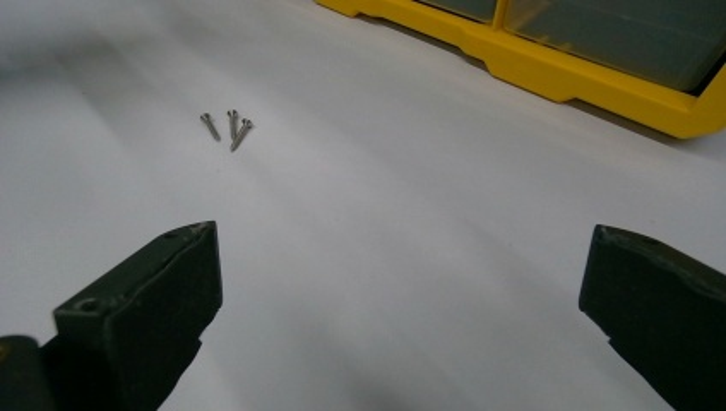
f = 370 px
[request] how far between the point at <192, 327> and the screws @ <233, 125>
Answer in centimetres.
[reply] The vector from the point at <192, 327> to the screws @ <233, 125> has a length of 19.2 centimetres.
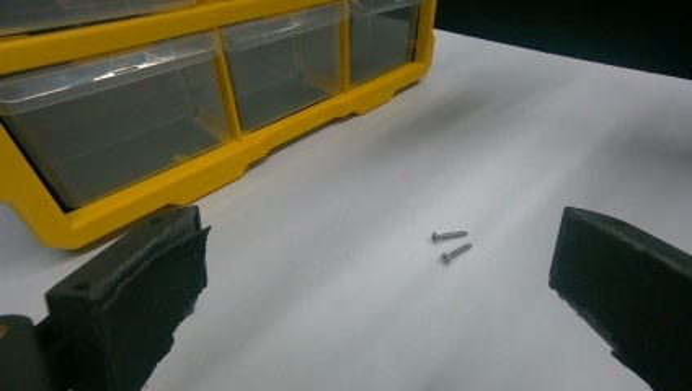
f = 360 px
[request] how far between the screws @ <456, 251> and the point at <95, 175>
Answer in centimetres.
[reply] The vector from the screws @ <456, 251> to the point at <95, 175> has a length of 22.4 centimetres.
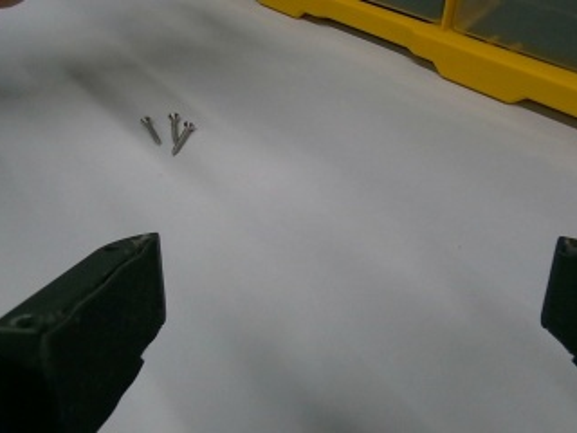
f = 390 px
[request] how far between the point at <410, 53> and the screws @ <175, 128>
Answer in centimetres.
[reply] The vector from the point at <410, 53> to the screws @ <175, 128> has a length of 17.5 centimetres.
